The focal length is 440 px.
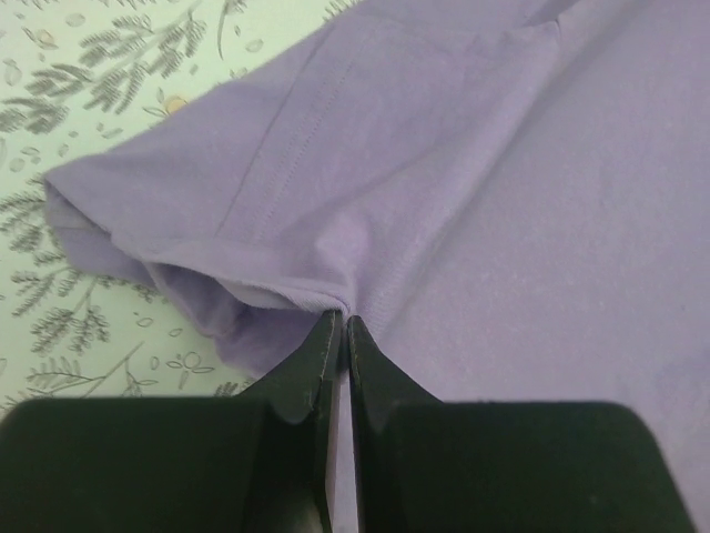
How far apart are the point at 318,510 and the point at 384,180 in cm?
17.5

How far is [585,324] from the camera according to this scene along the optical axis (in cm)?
24.9

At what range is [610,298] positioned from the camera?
25.2 centimetres

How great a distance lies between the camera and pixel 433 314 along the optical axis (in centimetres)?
23.5

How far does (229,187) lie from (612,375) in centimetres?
24.0

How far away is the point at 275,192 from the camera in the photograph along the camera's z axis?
214 mm

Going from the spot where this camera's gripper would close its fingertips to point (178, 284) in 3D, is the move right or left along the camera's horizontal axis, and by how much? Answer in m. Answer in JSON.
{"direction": "left", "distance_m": 0.076}

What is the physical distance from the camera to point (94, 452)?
1.23 inches

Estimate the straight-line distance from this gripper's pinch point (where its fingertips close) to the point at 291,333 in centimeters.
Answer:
6.1

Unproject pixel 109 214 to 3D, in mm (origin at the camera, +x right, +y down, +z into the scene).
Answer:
(-108, -25, 196)

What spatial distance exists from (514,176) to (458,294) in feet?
0.242

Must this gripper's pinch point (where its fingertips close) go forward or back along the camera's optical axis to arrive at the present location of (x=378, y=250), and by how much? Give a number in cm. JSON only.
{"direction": "forward", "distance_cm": 5.7}

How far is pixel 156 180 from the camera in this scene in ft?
0.669

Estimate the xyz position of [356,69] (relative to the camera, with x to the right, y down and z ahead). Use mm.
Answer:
(5, -104, 224)

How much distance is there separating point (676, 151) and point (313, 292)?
245 millimetres

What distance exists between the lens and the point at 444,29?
0.764ft

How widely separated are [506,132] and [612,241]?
0.311ft

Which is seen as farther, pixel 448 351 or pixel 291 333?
pixel 448 351

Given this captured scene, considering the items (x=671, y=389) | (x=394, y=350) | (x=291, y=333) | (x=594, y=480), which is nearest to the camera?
(x=594, y=480)

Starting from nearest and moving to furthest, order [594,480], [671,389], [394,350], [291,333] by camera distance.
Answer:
[594,480]
[291,333]
[394,350]
[671,389]

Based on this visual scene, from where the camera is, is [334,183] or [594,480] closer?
[594,480]

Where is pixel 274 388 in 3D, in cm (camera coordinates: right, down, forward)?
(-1.4, 2.2, 8.3)

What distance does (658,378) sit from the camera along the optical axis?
0.256 metres

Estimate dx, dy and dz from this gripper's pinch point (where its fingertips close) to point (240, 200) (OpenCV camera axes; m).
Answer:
(-0.050, -0.052, 0.061)

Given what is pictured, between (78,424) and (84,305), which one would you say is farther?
(84,305)

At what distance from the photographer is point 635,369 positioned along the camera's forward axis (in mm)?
254

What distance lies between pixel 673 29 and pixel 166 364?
34.7 centimetres
